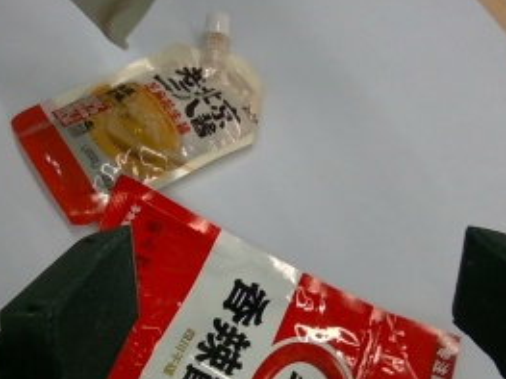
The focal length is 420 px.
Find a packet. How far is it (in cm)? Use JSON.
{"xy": [141, 126], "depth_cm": 26.0}
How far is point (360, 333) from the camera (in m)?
0.250
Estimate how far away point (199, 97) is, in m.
0.282
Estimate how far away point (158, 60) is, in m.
0.302
